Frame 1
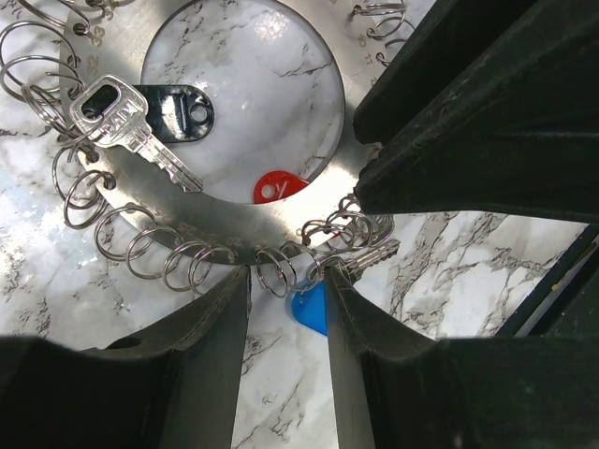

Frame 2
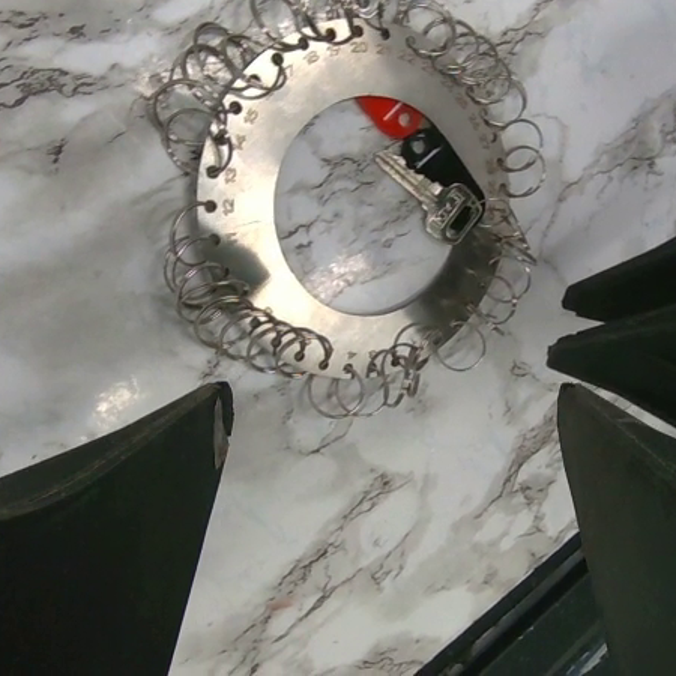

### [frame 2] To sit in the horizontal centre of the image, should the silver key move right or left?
left

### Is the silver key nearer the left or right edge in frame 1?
left

